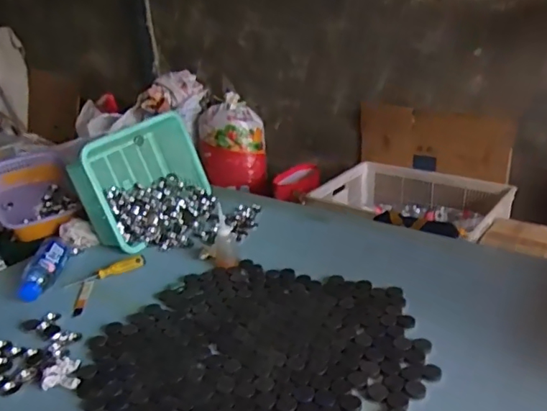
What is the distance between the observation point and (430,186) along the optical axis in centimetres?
242.1

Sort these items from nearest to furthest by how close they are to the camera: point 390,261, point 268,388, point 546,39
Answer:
point 268,388
point 390,261
point 546,39

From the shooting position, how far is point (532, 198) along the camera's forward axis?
219.7 centimetres

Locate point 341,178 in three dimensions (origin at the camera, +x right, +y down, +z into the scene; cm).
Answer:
(34.4, -13.7, 260.3)

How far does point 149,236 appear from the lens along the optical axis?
1.344 meters

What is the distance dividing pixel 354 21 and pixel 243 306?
5.791 ft

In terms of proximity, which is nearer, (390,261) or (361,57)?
(390,261)

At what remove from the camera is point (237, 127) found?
2.786 metres

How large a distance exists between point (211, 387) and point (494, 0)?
1899 millimetres

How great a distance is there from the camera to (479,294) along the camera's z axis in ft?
3.354

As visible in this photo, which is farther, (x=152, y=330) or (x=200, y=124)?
(x=200, y=124)

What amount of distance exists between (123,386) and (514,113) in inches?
76.83

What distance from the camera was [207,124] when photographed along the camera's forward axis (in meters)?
2.874

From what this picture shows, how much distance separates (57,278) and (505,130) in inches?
74.07

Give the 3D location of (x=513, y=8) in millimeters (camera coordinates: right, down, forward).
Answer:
(935, -765, 2009)

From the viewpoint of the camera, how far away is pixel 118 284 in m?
1.162

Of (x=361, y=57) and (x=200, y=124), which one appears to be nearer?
(x=361, y=57)

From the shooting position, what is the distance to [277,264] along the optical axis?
1199 millimetres

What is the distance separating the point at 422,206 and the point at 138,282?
1.651 m

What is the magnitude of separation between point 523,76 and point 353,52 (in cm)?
75.9

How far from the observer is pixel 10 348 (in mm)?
989

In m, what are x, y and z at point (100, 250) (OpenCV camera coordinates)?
(-0.447, 0.117, 1.326)

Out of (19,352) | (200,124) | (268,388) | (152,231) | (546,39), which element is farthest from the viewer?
(200,124)
